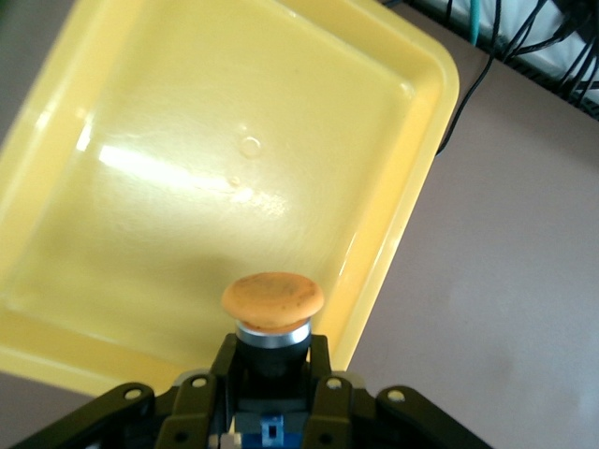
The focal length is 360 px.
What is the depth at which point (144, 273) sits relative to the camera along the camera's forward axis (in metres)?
0.262

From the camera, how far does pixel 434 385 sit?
1.080 ft

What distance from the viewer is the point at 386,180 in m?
0.303

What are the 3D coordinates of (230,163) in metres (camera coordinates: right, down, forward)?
(-0.054, -0.048, 0.275)

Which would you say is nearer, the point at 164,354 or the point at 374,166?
the point at 164,354

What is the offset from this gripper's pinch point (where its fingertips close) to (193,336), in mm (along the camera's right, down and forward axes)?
(-71, 24, 109)

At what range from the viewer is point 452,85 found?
0.289 m

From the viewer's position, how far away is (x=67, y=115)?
23.2cm

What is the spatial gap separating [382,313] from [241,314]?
0.206 metres

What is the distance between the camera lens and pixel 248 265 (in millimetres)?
281

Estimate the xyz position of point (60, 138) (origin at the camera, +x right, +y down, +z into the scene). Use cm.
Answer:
(-15.7, -5.7, 23.3)

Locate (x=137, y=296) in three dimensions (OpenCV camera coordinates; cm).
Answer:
(-12.0, 5.2, 26.2)

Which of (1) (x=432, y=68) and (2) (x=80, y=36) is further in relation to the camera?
(1) (x=432, y=68)

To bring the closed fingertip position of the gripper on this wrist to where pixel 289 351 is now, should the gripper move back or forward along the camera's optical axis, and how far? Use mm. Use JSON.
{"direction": "back", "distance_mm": 29}

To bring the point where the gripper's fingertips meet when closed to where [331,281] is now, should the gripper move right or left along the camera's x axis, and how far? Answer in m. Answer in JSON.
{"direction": "right", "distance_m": 0.035}

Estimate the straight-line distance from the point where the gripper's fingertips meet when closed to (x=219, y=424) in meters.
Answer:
0.051

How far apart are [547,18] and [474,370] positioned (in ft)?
1.133

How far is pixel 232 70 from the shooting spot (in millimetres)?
274

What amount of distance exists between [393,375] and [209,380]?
0.242 m

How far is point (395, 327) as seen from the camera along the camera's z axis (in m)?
0.317

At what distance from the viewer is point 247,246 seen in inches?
11.05

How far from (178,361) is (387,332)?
0.568 feet

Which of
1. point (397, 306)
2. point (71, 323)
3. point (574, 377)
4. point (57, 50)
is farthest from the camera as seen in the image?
point (574, 377)

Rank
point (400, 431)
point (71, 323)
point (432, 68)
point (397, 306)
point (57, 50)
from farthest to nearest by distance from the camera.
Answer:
point (397, 306) > point (432, 68) > point (71, 323) > point (57, 50) > point (400, 431)

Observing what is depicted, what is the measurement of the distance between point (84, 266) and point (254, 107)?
0.553ft

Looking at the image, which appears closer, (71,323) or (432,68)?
(71,323)

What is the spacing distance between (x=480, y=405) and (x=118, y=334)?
1.077ft
